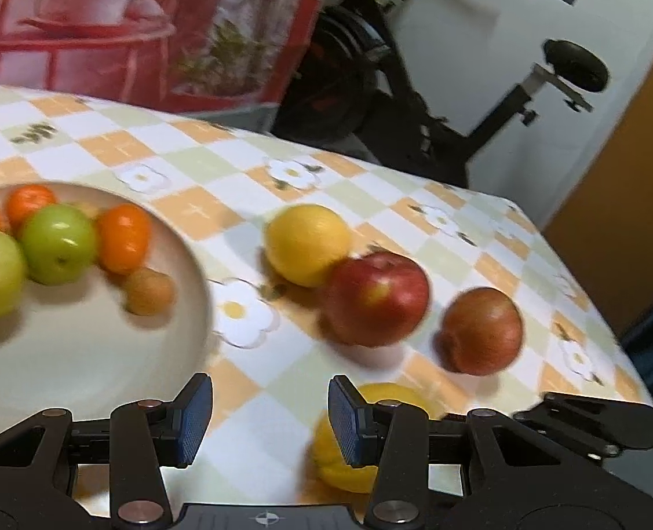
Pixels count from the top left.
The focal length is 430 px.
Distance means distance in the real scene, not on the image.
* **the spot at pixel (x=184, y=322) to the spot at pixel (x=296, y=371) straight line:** 7.3cm.
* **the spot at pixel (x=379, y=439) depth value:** 10.4cm.
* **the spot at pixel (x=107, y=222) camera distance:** 22.6cm.
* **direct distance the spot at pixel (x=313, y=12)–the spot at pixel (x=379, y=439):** 130.7cm.
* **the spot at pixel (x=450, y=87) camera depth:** 139.0cm.
